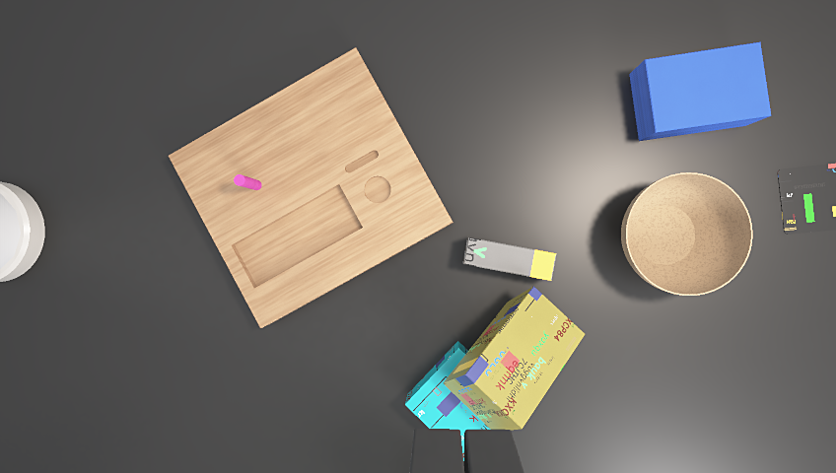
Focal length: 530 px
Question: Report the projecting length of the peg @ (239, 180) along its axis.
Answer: 3.6 cm

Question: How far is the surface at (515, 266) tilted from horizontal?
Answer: 0 degrees

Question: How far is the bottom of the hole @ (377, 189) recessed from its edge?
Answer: 0.4 cm

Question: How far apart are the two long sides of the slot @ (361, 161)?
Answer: 0.7 cm

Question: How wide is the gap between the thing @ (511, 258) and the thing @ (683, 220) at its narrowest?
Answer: 5.0 cm

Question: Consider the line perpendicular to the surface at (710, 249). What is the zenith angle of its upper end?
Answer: 53 degrees

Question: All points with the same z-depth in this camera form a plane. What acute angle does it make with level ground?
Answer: 3 degrees

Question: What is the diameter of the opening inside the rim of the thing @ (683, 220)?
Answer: 8.9 cm

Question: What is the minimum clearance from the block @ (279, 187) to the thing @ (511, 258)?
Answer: 1.8 cm

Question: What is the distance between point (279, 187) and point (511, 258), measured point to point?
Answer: 19.8 cm

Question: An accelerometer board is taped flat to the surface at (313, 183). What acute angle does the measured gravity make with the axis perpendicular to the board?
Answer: 0 degrees

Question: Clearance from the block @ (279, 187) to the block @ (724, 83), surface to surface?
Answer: 16.9 cm

